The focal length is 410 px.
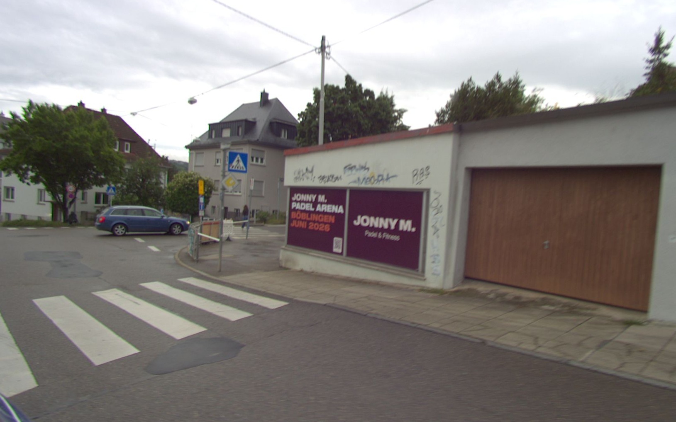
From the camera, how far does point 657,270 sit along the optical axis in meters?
6.16

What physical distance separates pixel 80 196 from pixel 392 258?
43557 millimetres

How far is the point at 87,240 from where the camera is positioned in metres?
17.8

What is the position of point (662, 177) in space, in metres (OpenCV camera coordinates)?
(4.91, -0.50, 6.18)

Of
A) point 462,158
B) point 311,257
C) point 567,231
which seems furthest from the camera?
point 311,257

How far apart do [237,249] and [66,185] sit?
25444mm

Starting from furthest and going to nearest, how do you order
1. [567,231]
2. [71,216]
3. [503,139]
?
[71,216], [503,139], [567,231]

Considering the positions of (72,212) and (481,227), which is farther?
(72,212)

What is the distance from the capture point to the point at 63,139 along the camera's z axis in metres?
35.5

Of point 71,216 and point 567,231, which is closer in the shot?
point 567,231

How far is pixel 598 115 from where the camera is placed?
262 inches

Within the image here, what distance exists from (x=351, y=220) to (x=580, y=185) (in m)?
5.37

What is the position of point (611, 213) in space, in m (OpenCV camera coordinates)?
(4.49, 0.04, 6.69)

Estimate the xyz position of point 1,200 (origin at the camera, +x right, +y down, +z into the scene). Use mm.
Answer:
(-39293, -1195, 49092)

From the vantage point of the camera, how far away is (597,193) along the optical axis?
684 cm

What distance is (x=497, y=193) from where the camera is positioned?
8103 millimetres

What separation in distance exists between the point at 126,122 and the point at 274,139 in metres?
22.7

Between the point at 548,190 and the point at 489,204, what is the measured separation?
1145mm

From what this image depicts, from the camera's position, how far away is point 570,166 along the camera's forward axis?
7.13 meters

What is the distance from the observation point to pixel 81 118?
1545 inches

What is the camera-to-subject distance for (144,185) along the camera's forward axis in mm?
42036

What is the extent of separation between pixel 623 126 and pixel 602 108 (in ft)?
1.48

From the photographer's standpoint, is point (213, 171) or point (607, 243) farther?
point (213, 171)
